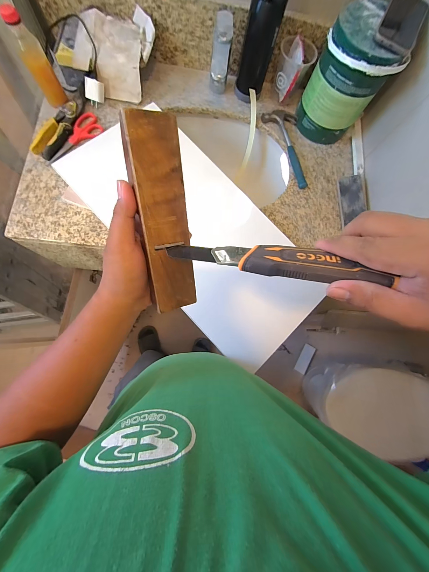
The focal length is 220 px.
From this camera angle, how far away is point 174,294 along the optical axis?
0.833 ft

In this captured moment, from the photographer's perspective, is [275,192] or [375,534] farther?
[275,192]

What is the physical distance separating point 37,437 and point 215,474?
203 mm

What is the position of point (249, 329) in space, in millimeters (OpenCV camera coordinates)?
(78, 96, 489)

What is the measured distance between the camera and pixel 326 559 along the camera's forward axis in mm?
139

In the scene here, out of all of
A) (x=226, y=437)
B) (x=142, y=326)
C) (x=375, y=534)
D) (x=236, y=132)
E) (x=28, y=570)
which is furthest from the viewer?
(x=142, y=326)

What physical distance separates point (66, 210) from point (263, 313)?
526 mm

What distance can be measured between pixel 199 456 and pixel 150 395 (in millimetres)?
102

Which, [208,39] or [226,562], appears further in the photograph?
[208,39]

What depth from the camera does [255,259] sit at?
20.4cm

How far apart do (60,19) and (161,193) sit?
2.560ft

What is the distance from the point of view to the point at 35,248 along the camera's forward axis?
1.889 ft

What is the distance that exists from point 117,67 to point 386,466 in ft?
2.967

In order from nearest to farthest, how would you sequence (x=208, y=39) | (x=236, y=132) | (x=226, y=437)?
(x=226, y=437) < (x=208, y=39) < (x=236, y=132)

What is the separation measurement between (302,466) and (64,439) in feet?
0.912

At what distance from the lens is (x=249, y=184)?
2.579 feet

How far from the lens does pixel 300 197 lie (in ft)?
2.014

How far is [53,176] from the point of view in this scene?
544mm

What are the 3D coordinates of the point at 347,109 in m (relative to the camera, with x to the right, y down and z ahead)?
(0.344, -0.457, 0.570)

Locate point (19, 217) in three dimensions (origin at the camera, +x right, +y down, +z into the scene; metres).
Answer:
(-0.455, -0.160, 0.514)

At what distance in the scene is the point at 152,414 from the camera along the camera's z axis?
234mm

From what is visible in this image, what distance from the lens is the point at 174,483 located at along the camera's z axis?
16.5 cm

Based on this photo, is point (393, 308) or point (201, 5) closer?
point (393, 308)
